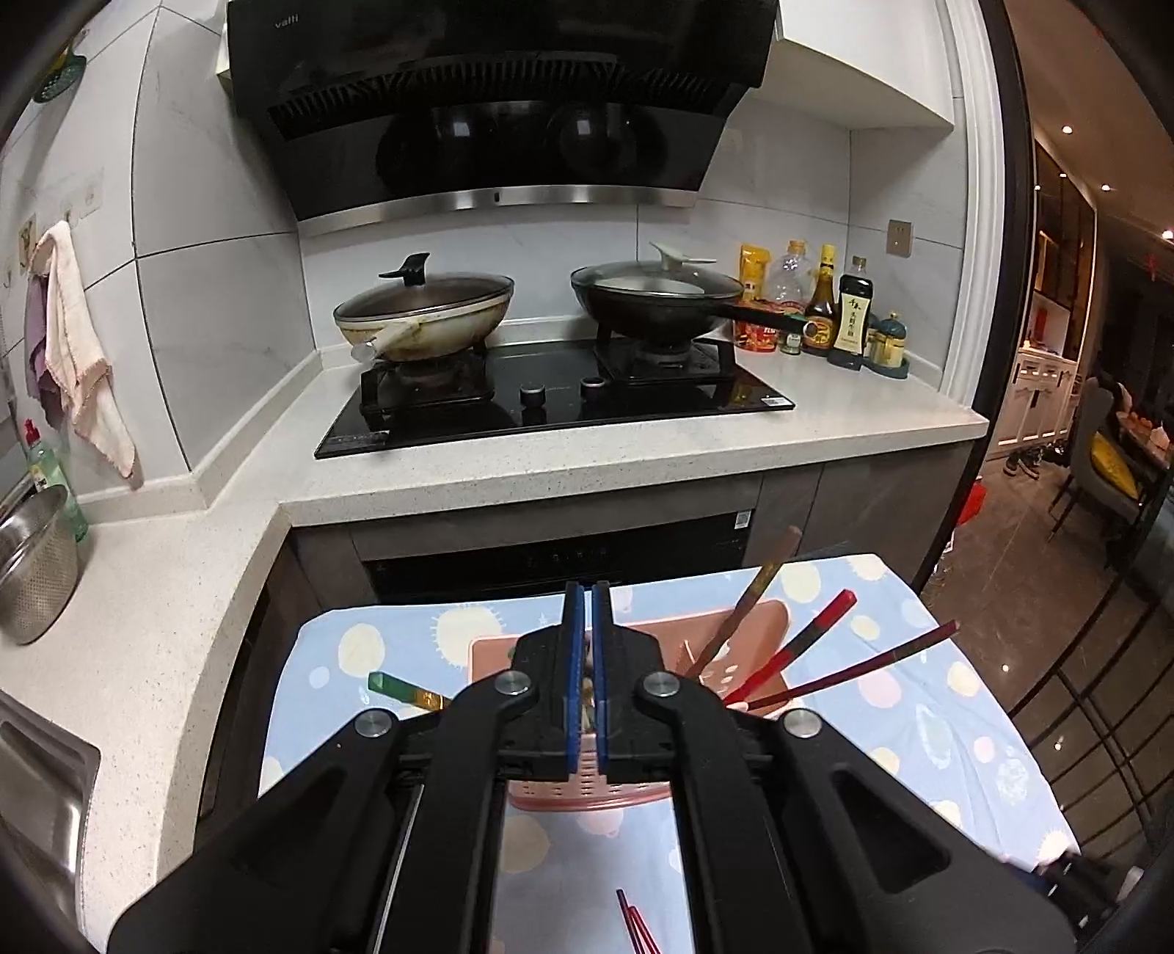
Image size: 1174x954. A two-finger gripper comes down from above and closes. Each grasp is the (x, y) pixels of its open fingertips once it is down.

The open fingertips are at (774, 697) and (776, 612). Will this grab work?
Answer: No

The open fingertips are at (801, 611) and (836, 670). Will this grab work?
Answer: Yes

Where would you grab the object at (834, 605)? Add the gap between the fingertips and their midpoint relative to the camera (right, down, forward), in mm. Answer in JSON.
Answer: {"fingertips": [[793, 619], [812, 667]], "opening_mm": 29, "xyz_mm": [99, 76, 180]}

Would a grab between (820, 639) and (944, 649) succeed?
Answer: No

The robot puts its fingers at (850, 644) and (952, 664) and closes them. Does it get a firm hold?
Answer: Yes

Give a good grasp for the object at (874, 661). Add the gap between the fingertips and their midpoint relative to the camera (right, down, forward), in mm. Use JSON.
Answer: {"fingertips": [[896, 633], [909, 686]], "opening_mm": 35, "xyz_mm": [163, 94, 177]}

